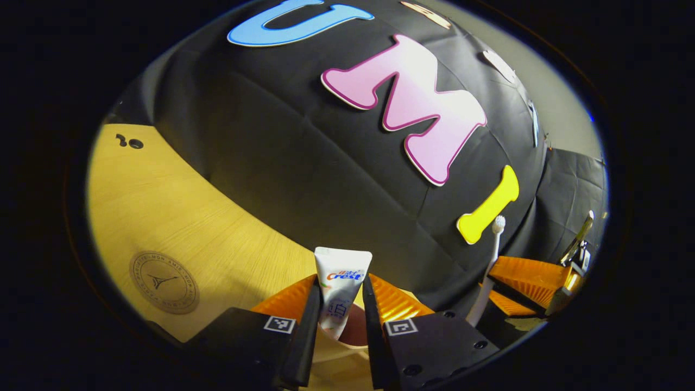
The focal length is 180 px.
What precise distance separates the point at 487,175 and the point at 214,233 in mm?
647

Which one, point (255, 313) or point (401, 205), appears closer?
point (255, 313)

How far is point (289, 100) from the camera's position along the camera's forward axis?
252 millimetres

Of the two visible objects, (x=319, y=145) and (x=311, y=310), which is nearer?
(x=311, y=310)

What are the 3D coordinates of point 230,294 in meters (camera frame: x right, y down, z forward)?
(-0.146, 0.133, 0.150)

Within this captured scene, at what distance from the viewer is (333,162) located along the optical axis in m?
0.315

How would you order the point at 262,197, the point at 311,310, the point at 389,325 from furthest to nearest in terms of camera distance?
the point at 262,197
the point at 311,310
the point at 389,325

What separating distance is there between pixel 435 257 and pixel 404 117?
17.55 inches

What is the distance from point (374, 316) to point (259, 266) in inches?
9.30

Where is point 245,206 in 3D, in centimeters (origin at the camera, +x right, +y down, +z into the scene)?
(-23.3, 1.4, 35.0)

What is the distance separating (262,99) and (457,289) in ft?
3.274

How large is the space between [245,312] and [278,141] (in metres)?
0.305

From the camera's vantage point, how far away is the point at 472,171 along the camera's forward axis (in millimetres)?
357

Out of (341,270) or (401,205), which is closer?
(341,270)

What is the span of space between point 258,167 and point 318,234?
8.48 inches

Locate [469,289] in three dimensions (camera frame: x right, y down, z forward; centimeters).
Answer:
(56.7, 46.7, 55.3)

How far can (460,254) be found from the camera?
471 millimetres

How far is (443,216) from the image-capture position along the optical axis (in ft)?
1.300

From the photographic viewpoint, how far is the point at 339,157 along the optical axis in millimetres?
311

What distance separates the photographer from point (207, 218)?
0.236m

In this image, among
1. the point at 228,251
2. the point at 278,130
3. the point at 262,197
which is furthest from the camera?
the point at 262,197

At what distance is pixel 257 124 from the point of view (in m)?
0.266

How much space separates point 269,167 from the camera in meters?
0.310
